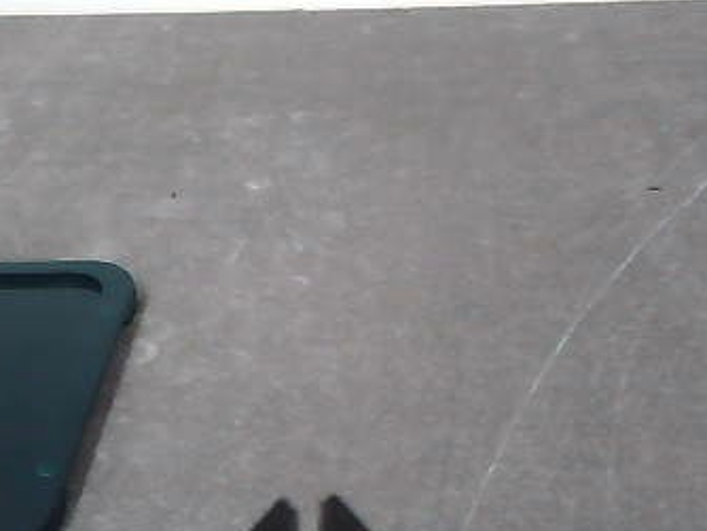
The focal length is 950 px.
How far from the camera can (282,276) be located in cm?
38.7

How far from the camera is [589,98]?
541mm

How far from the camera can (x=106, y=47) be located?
627 millimetres

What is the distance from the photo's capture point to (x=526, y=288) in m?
0.378

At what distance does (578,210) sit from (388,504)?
20.1 cm

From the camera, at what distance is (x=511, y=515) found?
0.276m

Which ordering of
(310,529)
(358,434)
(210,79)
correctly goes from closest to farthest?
(310,529) < (358,434) < (210,79)

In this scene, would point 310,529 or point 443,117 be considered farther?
point 443,117

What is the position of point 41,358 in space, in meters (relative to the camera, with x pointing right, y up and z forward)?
(-0.112, -0.033, 0.336)

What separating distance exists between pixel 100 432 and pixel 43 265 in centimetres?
10.2

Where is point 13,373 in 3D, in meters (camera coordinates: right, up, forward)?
(-0.120, -0.038, 0.330)

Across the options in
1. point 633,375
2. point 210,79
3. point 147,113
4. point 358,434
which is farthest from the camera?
point 210,79

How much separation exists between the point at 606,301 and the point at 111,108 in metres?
0.306

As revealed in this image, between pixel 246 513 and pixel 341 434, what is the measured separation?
0.044m

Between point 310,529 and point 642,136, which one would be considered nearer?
point 310,529

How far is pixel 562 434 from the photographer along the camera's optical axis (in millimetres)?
306

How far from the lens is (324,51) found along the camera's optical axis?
0.612m

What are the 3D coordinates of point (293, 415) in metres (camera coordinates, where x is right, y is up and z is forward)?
(-0.020, -0.050, 0.313)

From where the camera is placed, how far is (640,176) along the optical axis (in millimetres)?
458

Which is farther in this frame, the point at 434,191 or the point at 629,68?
the point at 629,68

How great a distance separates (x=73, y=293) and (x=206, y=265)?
2.18 inches

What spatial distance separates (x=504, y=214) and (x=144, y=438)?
200 millimetres

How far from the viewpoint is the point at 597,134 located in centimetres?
49.9
